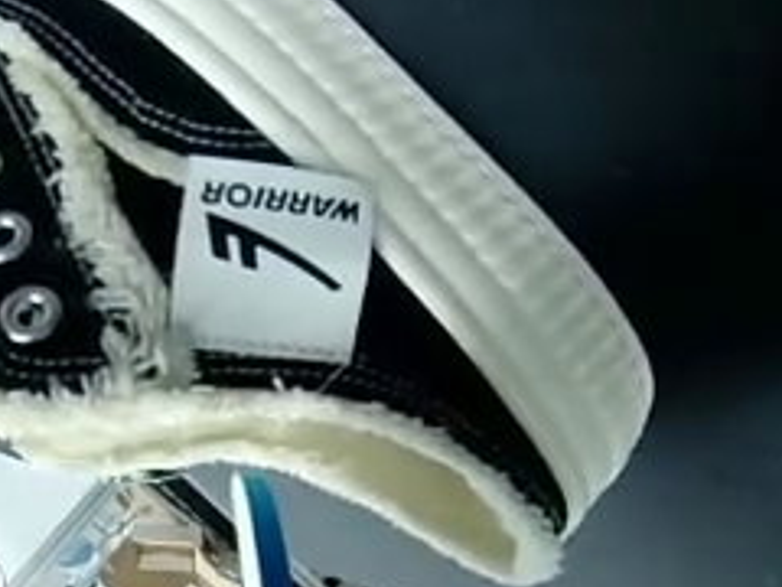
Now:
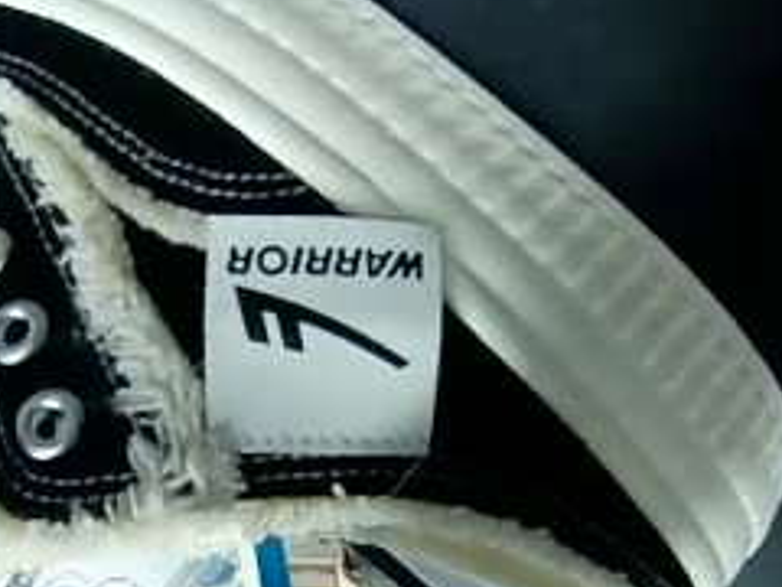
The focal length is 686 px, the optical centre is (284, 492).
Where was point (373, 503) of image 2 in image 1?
[304, 396]
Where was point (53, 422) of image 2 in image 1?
[33, 313]
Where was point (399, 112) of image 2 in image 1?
[349, 94]
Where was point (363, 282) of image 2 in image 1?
[310, 219]
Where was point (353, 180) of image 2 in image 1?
[308, 142]
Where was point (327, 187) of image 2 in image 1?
[286, 144]
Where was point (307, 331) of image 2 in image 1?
[262, 253]
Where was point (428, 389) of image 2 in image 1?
[354, 310]
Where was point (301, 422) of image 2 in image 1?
[248, 327]
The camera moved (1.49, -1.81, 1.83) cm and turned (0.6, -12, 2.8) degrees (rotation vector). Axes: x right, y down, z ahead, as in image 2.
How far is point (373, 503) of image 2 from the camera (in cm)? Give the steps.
In image 1: (304, 396)
Lens distortion: small
With the camera's turn undone = (304, 396) rotated by (-0.6, 12, -2.8) degrees = (446, 396)
Shift in y = 396 - 503 = -107 px
Pixels from centre = 396 - 492 = -96 px
Depth = (focal length * move down - pixels from centre * move ahead) / shift = (686 * (-1.81) - (-96) * 1.83) / (-107) = (-1241.66 - (-175.68)) / (-107) = -1065.98 / (-107) = 10.0 cm
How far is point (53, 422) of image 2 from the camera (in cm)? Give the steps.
In image 1: (33, 313)
Lens distortion: too large to triangulate
Depth by eye ~ 10.3 cm
